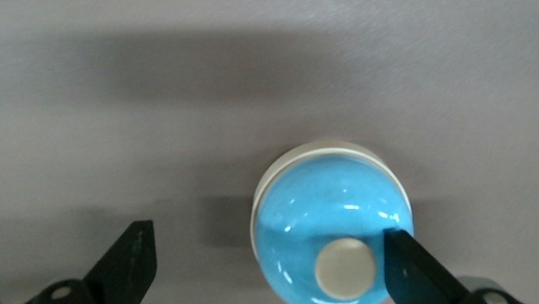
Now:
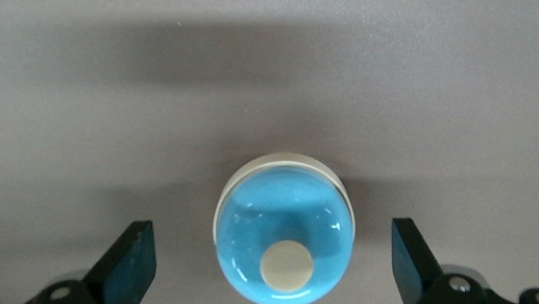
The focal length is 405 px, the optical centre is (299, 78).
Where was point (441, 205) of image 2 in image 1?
out of view
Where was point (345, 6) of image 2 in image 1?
out of view
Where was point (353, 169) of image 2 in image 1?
[452, 148]
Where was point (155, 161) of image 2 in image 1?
[230, 150]
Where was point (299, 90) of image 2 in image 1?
[389, 61]
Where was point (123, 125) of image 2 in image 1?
[192, 111]
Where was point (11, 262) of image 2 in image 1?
[72, 272]
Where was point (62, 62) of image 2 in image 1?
[121, 42]
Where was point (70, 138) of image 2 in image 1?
[133, 128]
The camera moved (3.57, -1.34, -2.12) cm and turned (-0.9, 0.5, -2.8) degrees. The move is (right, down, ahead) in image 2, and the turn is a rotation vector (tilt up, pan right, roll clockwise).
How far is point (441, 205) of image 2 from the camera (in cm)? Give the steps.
Same point in image 1: out of view, so can't triangulate
Depth ≈ 19.5 cm
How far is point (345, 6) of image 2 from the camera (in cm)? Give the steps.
Same point in image 1: out of view, so can't triangulate
Depth ≈ 18.5 cm
